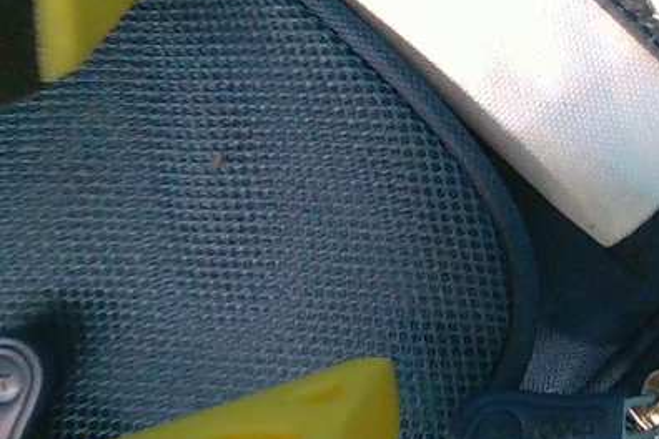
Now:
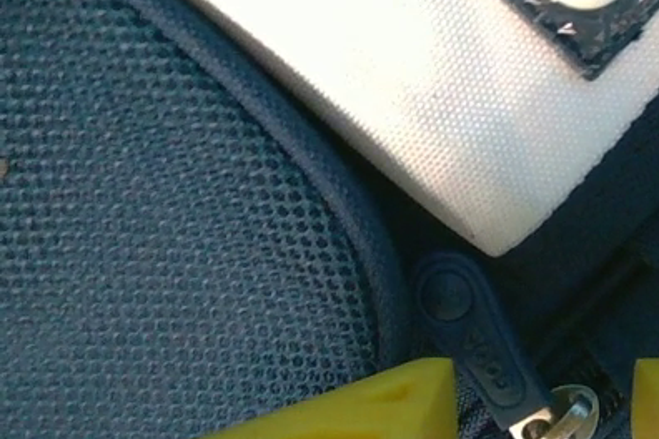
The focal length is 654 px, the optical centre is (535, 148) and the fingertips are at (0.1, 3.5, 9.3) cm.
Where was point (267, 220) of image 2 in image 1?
[426, 201]
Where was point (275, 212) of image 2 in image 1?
[434, 193]
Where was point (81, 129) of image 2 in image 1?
[279, 127]
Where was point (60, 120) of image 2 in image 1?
[263, 120]
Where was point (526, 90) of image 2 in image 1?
[641, 100]
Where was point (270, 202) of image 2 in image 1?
[430, 185]
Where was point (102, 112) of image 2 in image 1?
[297, 113]
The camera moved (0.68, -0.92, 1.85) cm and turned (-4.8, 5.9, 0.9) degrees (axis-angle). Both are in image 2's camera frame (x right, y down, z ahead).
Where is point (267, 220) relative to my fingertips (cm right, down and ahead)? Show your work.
Same point in image 1: (426, 201)
Lens distortion: small
Corrected for the turn = (426, 201) rotated by (4.8, -5.9, -0.9) degrees = (356, 149)
Shift in x = 356 - 267 = 89 px
Pixels from centre = 356 - 535 = -179 px
Depth = (focal length * move right - pixels from centre * move ahead) / shift = (654 * 0.68 - (-179) * 1.85) / 89 = (444.72 - (-331.15)) / 89 = 775.87 / 89 = 8.7 cm
Right of the camera = (x - centre x) * depth / focal length = (267 - 535) * 8.7 / 654 = -3.6 cm
Down from the camera = (y - centre y) * depth / focal length = (220 - 148) * 8.7 / 654 = 1.0 cm
Offset = (right, down, depth) - fingertips = (-3.6, 1.0, 8.7) - (0.1, 3.5, 9.3) = (-3.7, -2.5, -0.6) cm
Is that point where the fingertips would close? no
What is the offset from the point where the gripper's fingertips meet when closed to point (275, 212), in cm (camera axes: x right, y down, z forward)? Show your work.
Same point in image 1: (434, 193)
Lens distortion: small
Corrected for the turn = (434, 193) rotated by (4.8, -5.9, -0.9) degrees = (364, 141)
Shift in x = 364 - 275 = 89 px
Pixels from centre = 364 - 535 = -171 px
Depth = (focal length * move right - pixels from centre * move ahead) / shift = (654 * 0.68 - (-171) * 1.85) / 89 = (444.72 - (-316.35)) / 89 = 761.07 / 89 = 8.6 cm
Right of the camera = (x - centre x) * depth / focal length = (275 - 535) * 8.6 / 654 = -3.4 cm
Down from the camera = (y - centre y) * depth / focal length = (212 - 148) * 8.6 / 654 = 0.8 cm
Offset = (right, down, depth) - fingertips = (-3.4, 0.8, 8.6) - (0.1, 3.5, 9.3) = (-3.5, -2.7, -0.7) cm
Is that point where the fingertips would close? no
